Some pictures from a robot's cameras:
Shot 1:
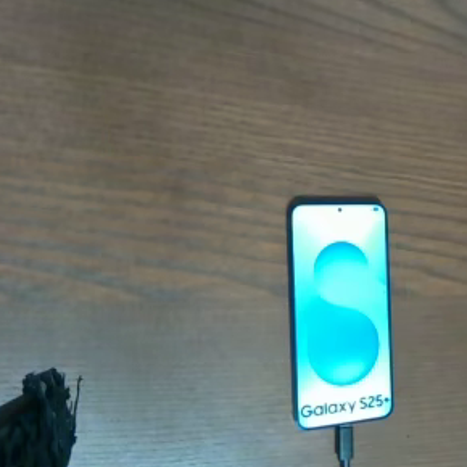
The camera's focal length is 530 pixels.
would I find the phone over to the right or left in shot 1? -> Right
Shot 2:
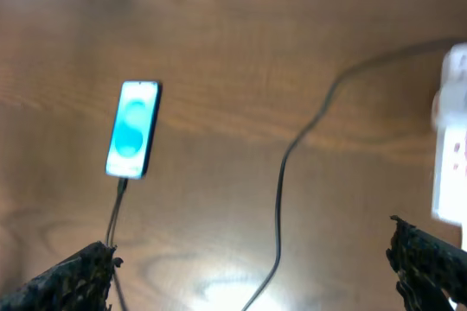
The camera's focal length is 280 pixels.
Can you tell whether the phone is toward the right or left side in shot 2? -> Left
